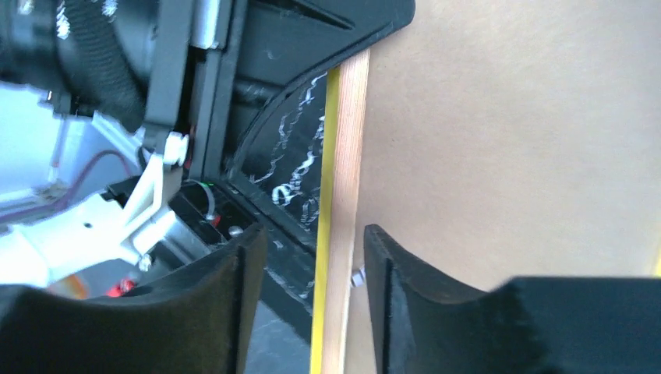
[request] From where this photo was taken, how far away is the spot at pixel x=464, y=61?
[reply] 18.3 centimeters
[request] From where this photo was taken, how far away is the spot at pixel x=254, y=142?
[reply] 46.5 centimeters
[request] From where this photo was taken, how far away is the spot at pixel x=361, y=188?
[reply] 18.0 centimeters
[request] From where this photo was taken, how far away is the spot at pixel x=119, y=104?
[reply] 13.5 centimeters
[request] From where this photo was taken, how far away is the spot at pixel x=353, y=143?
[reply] 16.7 centimeters
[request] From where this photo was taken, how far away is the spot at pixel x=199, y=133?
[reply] 12.6 centimeters
